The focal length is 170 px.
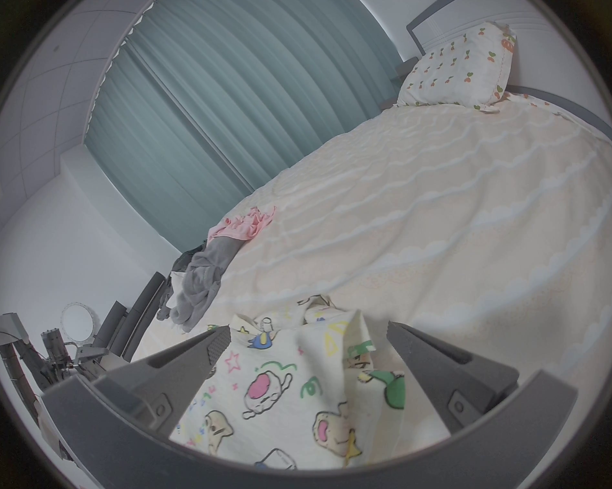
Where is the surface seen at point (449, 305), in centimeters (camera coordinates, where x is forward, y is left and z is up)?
(10.2, -11.3, -4.8)

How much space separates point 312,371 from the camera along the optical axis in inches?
3.66

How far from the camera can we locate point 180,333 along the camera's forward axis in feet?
1.133

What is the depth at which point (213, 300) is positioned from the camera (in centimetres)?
36.3

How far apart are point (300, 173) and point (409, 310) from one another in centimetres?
74.6

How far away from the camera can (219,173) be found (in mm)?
1405

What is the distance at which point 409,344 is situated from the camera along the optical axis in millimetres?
66

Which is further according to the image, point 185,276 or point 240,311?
point 185,276

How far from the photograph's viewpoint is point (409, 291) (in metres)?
0.133

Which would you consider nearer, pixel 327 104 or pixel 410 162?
pixel 410 162

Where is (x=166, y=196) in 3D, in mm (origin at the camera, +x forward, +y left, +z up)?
(1554, 1636, 566)

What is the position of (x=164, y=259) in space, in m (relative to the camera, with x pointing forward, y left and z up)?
(1.885, 1.976, -0.209)

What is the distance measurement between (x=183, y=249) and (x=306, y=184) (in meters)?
2.372

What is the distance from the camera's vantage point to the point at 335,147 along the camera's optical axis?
0.746 m

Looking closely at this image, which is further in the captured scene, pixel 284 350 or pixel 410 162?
pixel 410 162

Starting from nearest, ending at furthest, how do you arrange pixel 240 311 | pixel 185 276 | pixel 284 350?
pixel 284 350 < pixel 240 311 < pixel 185 276

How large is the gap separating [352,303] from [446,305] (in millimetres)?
86

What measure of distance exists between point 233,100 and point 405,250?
1.593 m

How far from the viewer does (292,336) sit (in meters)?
0.120

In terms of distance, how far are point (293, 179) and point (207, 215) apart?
4.796 ft

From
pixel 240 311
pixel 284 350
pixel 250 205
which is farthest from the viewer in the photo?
pixel 250 205

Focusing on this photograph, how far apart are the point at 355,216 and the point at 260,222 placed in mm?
332

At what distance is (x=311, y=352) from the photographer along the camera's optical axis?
102 mm
